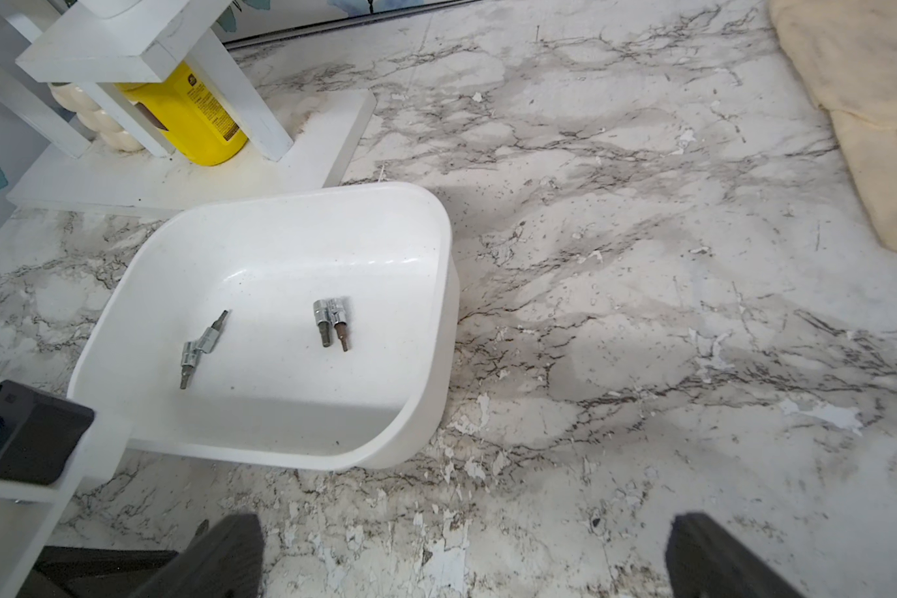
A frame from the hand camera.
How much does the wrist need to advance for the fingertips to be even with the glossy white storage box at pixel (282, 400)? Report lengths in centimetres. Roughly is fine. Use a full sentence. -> The approach-axis offset between the TCP and the glossy white storage box at pixel (282, 400) is 17 cm.
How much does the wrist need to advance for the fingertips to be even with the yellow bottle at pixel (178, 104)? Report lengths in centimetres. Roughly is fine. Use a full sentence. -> The approach-axis offset between the TCP and the yellow bottle at pixel (178, 104) is 33 cm.
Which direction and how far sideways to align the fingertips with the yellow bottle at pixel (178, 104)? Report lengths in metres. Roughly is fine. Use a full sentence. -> Lining my fingers up with the yellow bottle at pixel (178, 104) takes a sideways move of 0.23 m left.
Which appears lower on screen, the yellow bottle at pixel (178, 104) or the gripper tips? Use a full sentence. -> In the shot, the gripper tips appear lower than the yellow bottle at pixel (178, 104).
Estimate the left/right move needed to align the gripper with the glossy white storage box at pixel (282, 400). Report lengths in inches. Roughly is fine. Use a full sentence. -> To line the gripper up with the glossy white storage box at pixel (282, 400), it needs to move 5 in left.
